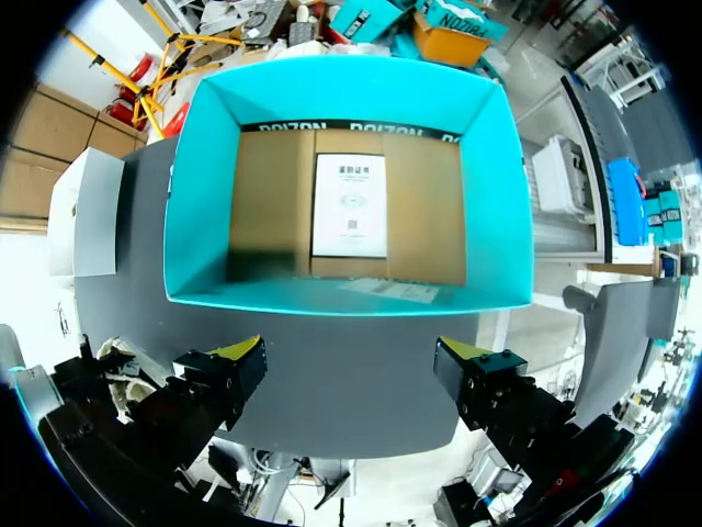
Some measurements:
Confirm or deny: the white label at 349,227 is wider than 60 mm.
yep
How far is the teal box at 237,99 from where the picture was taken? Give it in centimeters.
24.9 cm
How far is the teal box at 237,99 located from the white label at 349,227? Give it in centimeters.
26.8 cm
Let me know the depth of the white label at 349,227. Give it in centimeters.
34.6 cm
